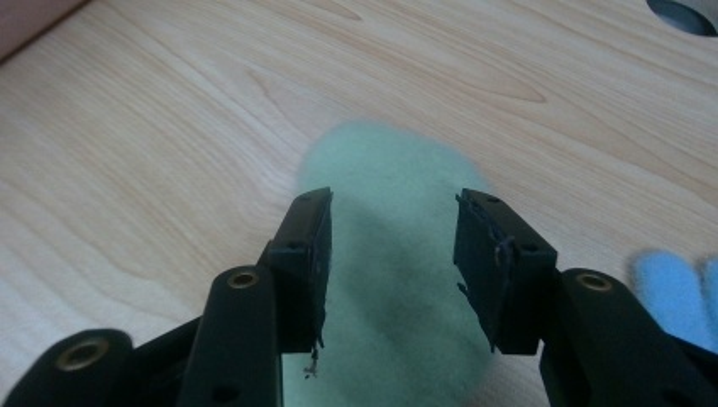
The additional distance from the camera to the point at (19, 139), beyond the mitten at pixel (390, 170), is 4 cm.
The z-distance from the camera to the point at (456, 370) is 12 cm.
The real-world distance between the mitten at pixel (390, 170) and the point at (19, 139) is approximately 16 cm.
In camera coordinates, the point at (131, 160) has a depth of 15 cm.
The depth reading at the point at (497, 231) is 7 cm.
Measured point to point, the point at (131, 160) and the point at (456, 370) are 15 cm apart.
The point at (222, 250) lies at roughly 14 cm from the camera.
